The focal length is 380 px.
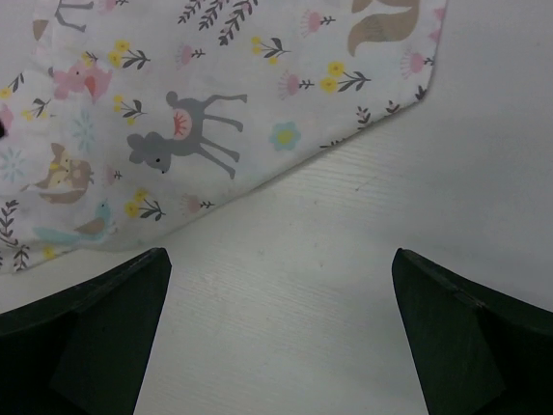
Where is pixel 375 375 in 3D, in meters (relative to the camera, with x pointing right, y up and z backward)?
(0.079, -0.134, -0.303)

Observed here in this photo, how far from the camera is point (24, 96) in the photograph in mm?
394

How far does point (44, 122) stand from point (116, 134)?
0.092m

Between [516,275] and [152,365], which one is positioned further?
[152,365]

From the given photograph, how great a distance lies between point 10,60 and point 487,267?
0.500m

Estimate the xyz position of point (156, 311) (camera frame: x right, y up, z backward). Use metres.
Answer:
(-0.043, -0.037, -0.136)

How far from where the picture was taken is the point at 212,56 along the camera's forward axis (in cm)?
33.8

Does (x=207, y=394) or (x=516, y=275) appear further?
(x=207, y=394)

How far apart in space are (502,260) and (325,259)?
0.434 feet

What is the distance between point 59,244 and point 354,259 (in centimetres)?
28.6

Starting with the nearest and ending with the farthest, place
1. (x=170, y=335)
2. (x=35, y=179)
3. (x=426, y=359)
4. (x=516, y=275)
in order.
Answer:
(x=426, y=359) → (x=516, y=275) → (x=170, y=335) → (x=35, y=179)

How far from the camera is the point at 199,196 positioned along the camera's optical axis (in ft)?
1.109

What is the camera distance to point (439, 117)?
0.292 m

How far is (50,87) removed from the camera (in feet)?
1.265

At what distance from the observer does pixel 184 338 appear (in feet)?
1.131

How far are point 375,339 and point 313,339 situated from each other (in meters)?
0.051

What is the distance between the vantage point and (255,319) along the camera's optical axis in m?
0.328

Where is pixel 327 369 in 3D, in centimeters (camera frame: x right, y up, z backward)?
(4.2, -13.3, -31.3)

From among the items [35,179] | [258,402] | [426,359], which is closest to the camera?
[426,359]

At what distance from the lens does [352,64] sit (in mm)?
308

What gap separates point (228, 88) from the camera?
0.334 m

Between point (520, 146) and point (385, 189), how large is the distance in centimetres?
10.2
